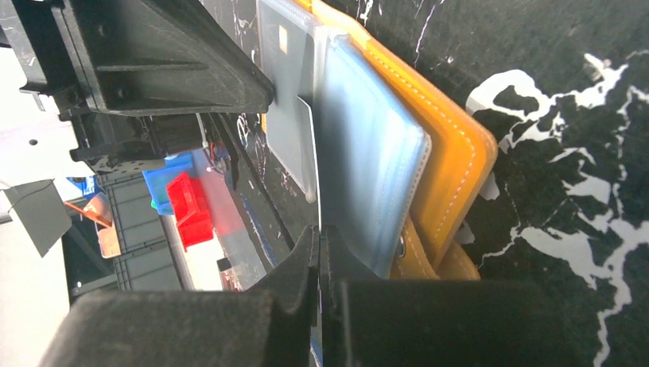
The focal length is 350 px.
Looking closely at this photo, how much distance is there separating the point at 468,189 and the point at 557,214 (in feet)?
0.067

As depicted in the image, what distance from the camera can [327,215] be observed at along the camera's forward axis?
0.530 feet

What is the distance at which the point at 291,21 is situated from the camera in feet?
0.469

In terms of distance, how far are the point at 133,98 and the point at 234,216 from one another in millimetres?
364

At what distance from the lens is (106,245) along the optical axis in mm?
2362

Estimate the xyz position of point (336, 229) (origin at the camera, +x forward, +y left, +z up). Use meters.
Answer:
(0.131, -0.005, -0.017)

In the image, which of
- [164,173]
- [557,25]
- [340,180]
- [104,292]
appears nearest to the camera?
[104,292]

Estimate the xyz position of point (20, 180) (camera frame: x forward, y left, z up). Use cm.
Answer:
(35.6, 31.7, 0.3)

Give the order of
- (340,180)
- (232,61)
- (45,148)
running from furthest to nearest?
1. (45,148)
2. (232,61)
3. (340,180)

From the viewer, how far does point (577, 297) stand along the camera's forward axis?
81 millimetres

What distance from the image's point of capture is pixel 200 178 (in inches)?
32.02

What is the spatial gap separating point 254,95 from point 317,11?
58 millimetres

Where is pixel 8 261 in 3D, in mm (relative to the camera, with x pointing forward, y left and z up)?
(2455, 2271, -564)

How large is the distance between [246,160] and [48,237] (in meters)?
0.896

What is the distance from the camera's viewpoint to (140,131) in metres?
0.388

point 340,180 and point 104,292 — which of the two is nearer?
point 104,292

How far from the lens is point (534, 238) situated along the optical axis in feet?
0.283

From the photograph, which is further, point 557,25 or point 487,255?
point 487,255

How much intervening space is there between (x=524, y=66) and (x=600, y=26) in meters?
0.015

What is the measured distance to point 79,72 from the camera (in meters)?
0.160

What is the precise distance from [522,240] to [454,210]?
19mm

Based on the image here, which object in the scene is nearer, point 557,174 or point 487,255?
point 557,174

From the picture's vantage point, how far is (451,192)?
3.54 inches
